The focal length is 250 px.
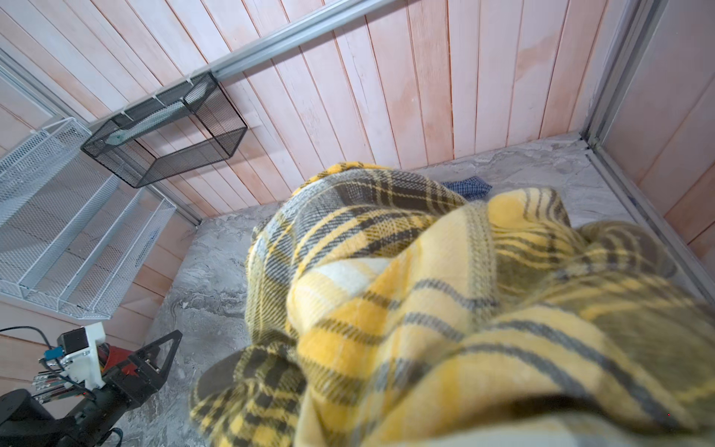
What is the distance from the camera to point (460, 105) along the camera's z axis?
560 millimetres

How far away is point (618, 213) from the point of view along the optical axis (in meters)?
0.429

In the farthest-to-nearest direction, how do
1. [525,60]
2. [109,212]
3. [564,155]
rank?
[109,212], [564,155], [525,60]

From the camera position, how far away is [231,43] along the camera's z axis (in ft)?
1.692

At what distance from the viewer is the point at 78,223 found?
0.584m

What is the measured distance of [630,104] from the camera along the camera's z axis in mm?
471

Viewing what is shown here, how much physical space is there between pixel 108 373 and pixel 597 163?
3.031 ft

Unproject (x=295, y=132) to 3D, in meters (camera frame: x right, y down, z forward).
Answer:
(-0.118, -0.213, 0.656)

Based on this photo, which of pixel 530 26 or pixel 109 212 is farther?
pixel 109 212

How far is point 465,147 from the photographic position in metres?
0.630

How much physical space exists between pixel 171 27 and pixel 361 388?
689 mm

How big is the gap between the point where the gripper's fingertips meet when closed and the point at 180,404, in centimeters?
64.5

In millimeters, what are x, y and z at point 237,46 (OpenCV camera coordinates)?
(-213, -336, 520)

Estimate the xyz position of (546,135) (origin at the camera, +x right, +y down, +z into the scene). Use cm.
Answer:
(48.5, -18.5, 58.5)

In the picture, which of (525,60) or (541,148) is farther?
(541,148)

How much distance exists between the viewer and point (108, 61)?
1.839 ft

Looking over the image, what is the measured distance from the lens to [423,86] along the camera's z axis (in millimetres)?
540

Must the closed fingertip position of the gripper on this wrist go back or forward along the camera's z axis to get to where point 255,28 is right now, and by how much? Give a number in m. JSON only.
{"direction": "forward", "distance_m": 0.399}

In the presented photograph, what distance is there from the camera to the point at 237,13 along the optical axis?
479 millimetres

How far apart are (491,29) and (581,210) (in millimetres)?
350

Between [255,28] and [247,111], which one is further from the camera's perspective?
[247,111]

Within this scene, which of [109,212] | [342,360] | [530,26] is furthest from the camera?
[109,212]

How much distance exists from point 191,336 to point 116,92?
59.4cm

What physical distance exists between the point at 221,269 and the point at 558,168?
858 millimetres

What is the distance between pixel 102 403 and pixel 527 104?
909 millimetres

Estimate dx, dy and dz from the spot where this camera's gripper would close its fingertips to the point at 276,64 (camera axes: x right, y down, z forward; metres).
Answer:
(-0.137, -0.365, 0.448)

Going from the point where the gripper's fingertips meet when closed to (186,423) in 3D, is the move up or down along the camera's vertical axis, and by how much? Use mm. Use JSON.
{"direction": "down", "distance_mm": 339}
